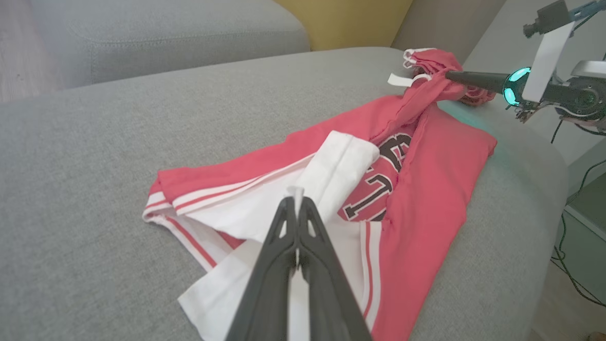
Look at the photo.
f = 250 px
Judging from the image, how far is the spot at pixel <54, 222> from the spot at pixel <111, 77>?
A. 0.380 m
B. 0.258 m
A
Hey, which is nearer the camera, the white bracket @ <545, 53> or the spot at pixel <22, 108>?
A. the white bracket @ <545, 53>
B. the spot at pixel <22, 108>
B
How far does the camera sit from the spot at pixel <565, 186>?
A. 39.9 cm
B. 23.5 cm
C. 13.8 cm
A
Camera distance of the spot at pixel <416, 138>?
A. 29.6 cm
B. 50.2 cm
A
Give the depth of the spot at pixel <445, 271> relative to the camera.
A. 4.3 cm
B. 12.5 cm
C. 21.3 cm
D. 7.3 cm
C
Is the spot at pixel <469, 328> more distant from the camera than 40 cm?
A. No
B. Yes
A
